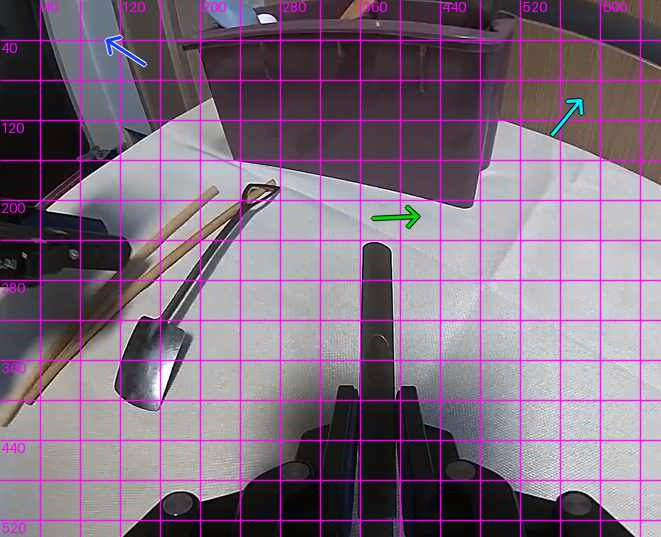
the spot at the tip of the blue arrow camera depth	102.4 centimetres
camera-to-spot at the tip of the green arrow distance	20.5 centimetres
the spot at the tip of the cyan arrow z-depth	22.7 centimetres
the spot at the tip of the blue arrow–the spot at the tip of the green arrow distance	144.2 centimetres
